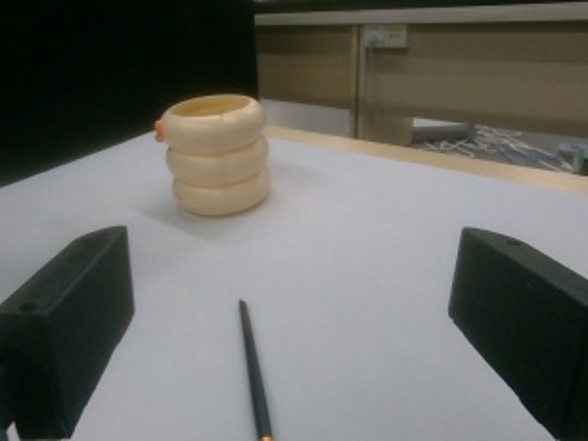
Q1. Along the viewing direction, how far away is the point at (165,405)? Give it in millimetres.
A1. 222

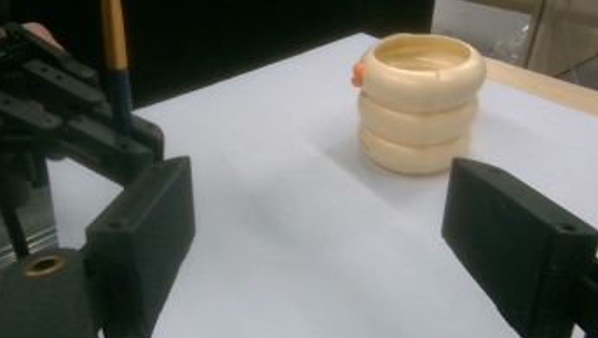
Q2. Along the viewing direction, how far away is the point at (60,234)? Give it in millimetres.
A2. 318

